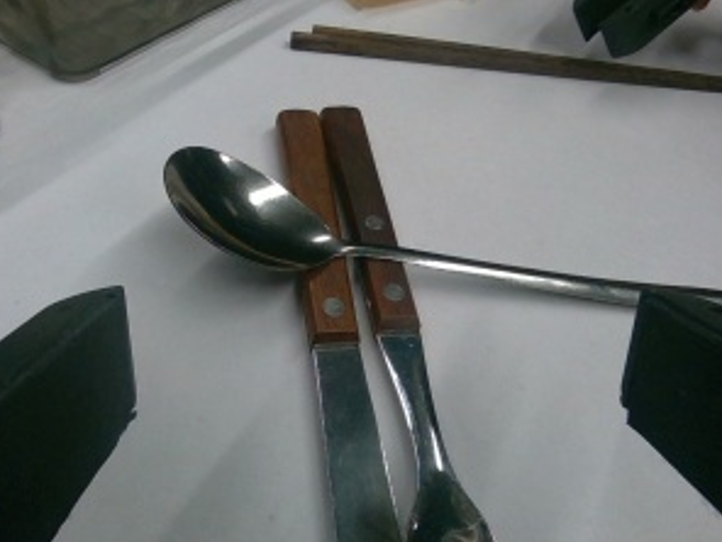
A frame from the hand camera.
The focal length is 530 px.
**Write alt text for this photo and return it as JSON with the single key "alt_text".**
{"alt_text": "A shiny metal spoon lying across two brown-handled utensils on a white surface, with dark gripper fingers at the edges."}

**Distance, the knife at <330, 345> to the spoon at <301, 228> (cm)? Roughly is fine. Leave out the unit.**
3

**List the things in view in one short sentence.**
In view are a metal spoon, a knife and another utensil with brown handles, a pair of thin brown sticks, part of a clear container, and dark gripper fingers on a white surface.

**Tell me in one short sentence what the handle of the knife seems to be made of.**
The knife's handle seems to be made of wood.

